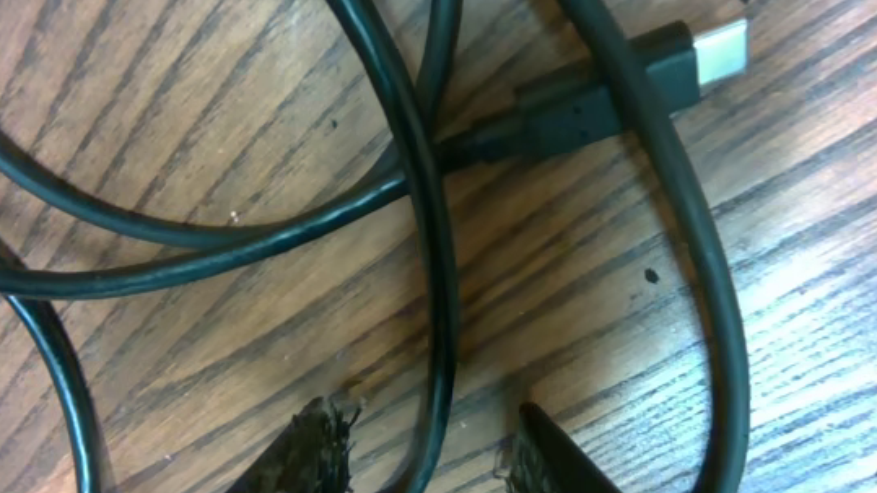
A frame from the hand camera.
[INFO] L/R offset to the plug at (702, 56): Right by 3.6 cm
